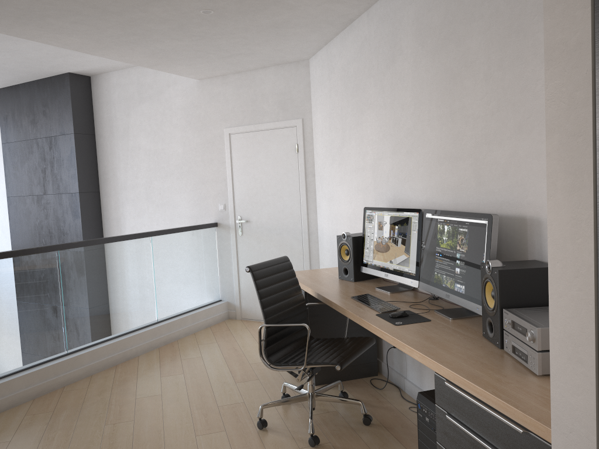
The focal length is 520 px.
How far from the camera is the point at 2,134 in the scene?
280 inches

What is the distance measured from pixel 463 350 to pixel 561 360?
770mm

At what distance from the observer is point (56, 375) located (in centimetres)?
399

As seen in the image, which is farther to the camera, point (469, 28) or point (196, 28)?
point (196, 28)

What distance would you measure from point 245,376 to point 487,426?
103 inches

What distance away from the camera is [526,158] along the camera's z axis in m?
2.29

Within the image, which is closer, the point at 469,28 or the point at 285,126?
the point at 469,28

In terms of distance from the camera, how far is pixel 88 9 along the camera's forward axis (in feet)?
11.3

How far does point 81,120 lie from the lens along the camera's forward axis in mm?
6506

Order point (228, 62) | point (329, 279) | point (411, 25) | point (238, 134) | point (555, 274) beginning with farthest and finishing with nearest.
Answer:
1. point (238, 134)
2. point (228, 62)
3. point (329, 279)
4. point (411, 25)
5. point (555, 274)

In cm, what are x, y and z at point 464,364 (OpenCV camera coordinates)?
(62, 53, 196)

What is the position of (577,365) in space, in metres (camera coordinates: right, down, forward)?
(0.70, 0.36, 1.31)

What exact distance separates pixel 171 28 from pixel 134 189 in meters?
2.90

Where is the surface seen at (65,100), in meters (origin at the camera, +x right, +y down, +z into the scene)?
(-2.89, -1.53, 6.42)

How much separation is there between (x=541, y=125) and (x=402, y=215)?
1.14 m

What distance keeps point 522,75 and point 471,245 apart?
79 cm

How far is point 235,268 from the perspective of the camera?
5.78m

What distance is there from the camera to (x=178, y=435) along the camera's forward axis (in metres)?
3.11

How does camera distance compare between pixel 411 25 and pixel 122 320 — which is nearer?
pixel 411 25

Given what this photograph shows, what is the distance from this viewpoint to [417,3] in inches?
121

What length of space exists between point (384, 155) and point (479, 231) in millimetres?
1382

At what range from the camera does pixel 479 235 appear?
7.85ft

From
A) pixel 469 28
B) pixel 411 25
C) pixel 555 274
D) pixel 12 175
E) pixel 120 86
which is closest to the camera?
pixel 555 274
